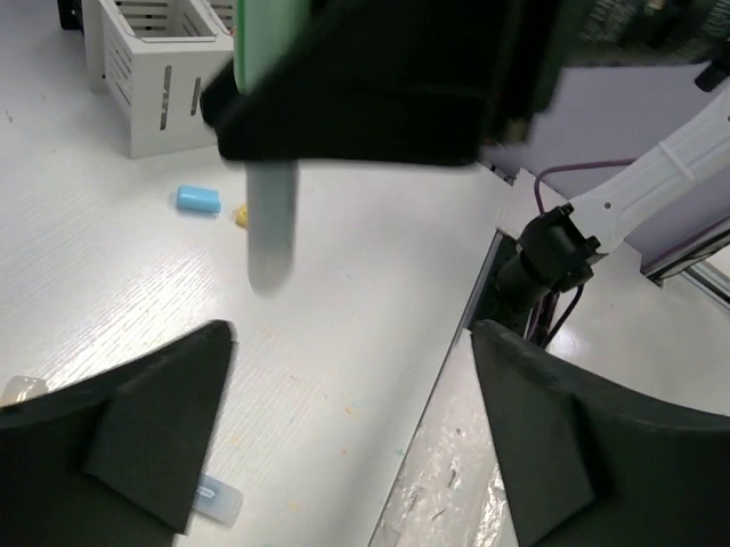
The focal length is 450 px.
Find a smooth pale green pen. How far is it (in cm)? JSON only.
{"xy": [267, 23], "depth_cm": 11.1}
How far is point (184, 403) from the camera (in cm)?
11.5
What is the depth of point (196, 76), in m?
0.430
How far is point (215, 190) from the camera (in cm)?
47.1
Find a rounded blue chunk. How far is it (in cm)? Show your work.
Pixel: (194, 198)
Endpoints: (177, 196), (219, 201)
Size in pixels = sqrt((219 - 177)**2 + (201 - 196)**2) = 42 px
Actual size ~ 4.1 cm
Distance = focal length * actual size / size in pixels = 450 * 4.1 / 42 = 43.9 cm
